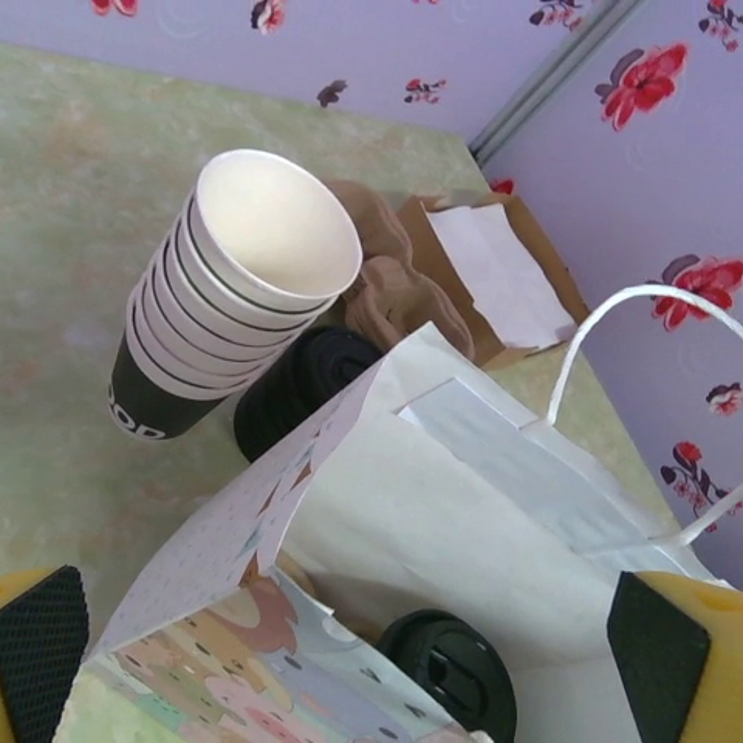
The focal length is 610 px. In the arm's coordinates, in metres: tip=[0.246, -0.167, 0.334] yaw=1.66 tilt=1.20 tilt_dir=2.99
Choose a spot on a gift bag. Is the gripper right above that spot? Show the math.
Gift bag: pixel (443, 499)
Spot straight below the gripper: (38, 725)
Gap right in the picture ≈ 0.134 m
Gap up in the picture ≈ 0.091 m
Picture right, in the arm's axes = (cos(yaw), sin(yaw)) = (cos(1.66), sin(1.66)) = (-0.089, 0.996)
Picture up, in the arm's axes = (-sin(yaw), cos(yaw)) = (-0.996, -0.089)
Move = gap right * picture right + gap up * picture up = 0.134 * (-0.089, 0.996) + 0.091 * (-0.996, -0.089) = (-0.103, 0.125) m
New position = tip + move = (0.246, -0.167) + (-0.103, 0.125) = (0.143, -0.042) m
Distance to move = sqrt((-0.103)^2 + 0.125^2) = 0.162 m
Lined up (within 0.02 m)? 0.162 >= 0.02, so no
